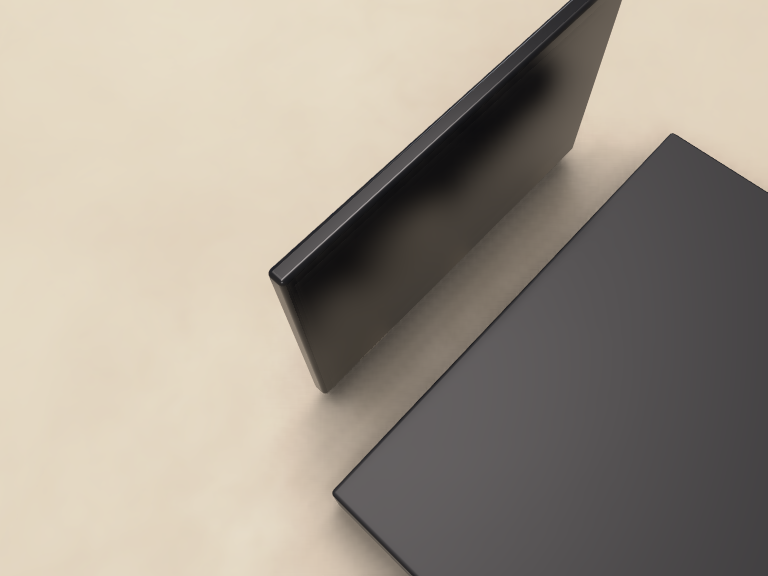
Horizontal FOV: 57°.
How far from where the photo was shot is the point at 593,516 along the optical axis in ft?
0.93

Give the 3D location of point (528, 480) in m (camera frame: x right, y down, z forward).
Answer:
(0.060, 0.080, 0.291)

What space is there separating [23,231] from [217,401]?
153mm

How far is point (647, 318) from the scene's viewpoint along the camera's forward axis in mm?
319

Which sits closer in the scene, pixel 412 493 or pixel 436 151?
pixel 436 151

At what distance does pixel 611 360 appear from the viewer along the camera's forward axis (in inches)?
12.27

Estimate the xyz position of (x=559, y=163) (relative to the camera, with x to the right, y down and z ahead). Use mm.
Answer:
(98, -69, 391)

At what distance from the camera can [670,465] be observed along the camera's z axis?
29.1cm

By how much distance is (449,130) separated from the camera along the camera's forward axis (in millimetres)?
244

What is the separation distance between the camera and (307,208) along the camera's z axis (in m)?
0.39

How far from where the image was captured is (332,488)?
1.050 feet

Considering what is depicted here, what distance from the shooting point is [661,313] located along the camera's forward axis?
0.32 m

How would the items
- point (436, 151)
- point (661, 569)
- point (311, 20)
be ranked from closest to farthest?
point (436, 151), point (661, 569), point (311, 20)

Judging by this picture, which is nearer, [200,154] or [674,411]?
[674,411]

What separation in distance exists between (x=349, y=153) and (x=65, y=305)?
6.80 inches

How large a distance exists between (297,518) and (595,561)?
128 millimetres

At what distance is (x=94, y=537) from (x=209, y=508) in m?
0.05

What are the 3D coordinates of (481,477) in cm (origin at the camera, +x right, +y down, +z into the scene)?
(4.1, 7.9, 29.2)

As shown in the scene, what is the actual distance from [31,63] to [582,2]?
0.34 metres

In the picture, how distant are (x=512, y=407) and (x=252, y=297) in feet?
0.47

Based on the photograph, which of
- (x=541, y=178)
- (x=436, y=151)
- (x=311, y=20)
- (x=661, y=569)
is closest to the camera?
(x=436, y=151)

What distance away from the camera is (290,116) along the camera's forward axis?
1.353 ft

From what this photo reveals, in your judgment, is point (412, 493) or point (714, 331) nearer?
point (412, 493)
